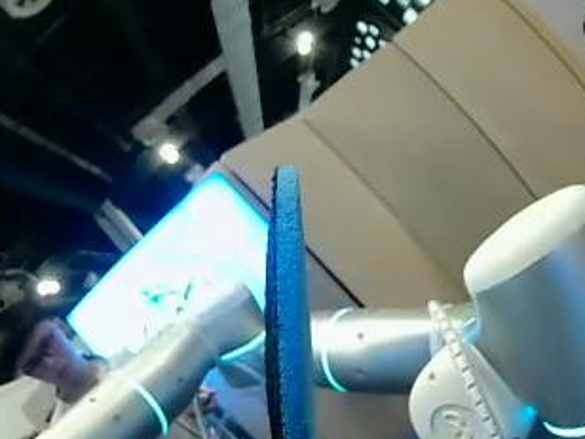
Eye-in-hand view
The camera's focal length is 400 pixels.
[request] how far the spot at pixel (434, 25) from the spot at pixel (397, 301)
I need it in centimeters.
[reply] 177.7
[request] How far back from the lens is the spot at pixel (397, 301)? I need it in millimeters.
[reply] 2041
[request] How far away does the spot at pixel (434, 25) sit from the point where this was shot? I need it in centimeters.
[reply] 229.0
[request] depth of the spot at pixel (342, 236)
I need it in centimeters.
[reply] 208.6
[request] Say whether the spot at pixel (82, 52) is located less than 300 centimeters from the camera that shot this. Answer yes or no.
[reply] no
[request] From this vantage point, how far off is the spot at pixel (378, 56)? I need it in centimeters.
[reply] 239.9
